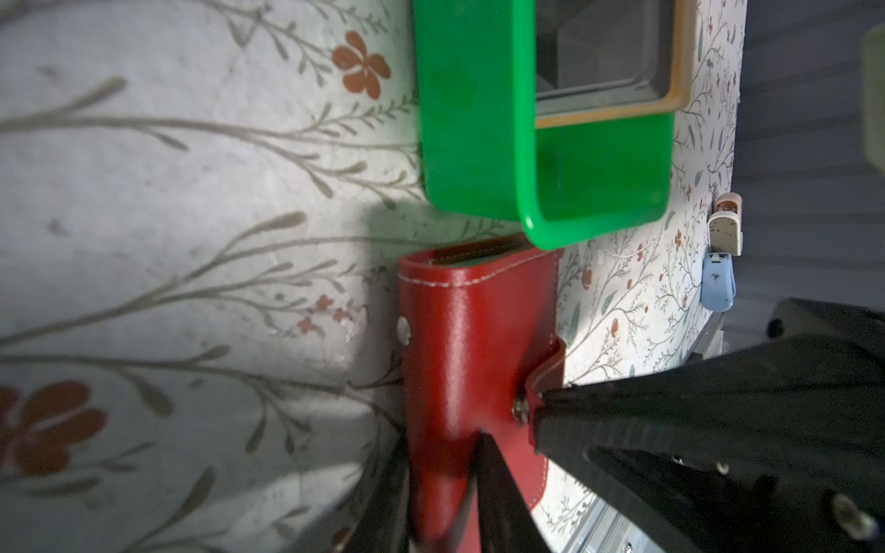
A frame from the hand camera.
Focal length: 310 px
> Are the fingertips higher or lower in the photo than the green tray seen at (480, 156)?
lower
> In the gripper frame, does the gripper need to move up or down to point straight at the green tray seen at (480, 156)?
up
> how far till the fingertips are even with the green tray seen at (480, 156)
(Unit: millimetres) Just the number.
9
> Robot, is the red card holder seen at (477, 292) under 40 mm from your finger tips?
no
